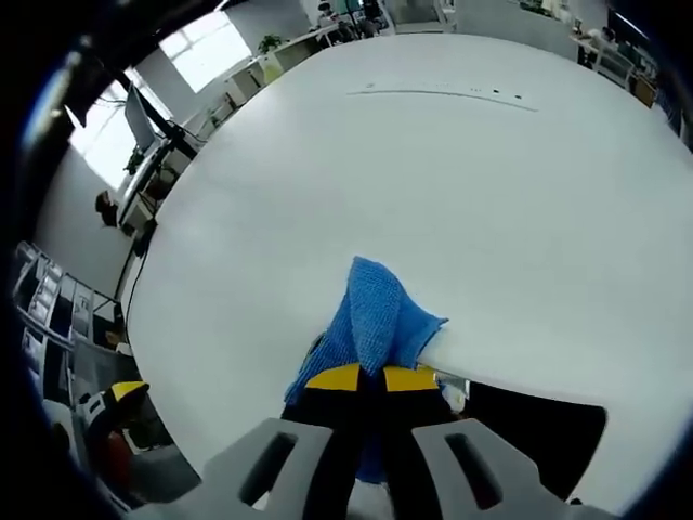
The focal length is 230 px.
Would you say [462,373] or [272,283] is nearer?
[462,373]

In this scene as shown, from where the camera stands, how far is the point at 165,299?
0.247 metres

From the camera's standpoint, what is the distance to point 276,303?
179mm

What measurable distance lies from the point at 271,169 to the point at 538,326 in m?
0.331

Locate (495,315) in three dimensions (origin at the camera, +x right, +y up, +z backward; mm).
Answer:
(87, -33, -126)

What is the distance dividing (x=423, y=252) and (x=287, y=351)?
126 millimetres

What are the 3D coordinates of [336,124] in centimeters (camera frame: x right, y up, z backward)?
(-3.3, 19.5, -27.3)

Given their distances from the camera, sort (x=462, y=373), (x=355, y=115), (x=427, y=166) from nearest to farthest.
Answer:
(x=462, y=373)
(x=427, y=166)
(x=355, y=115)

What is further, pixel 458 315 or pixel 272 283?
pixel 272 283

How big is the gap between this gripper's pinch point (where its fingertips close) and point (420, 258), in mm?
74

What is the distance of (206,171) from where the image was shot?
37.5cm

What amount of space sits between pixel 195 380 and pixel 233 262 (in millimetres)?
141

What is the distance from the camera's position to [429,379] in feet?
0.295

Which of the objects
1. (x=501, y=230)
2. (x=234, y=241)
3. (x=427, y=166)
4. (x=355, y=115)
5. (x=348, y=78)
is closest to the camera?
(x=501, y=230)

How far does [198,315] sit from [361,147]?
0.265 metres

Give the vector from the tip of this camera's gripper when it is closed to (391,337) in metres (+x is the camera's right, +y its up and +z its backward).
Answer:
(0.005, 0.019, 0.018)

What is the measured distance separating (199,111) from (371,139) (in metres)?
4.551

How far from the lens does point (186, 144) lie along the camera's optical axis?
0.545 m

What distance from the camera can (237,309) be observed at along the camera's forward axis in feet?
0.627

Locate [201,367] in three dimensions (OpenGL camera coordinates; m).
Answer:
(-0.165, -0.108, -0.177)

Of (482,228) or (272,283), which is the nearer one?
(482,228)

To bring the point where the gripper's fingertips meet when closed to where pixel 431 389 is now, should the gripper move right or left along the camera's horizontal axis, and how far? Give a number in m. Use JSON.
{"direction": "right", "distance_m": 0.019}

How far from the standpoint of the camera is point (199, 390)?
167 millimetres

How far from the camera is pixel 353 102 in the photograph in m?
0.294

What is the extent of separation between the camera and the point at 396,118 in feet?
0.790

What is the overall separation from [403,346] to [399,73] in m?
0.457

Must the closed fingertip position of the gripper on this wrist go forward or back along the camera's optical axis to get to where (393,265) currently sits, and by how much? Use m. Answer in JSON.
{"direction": "forward", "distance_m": 0.035}
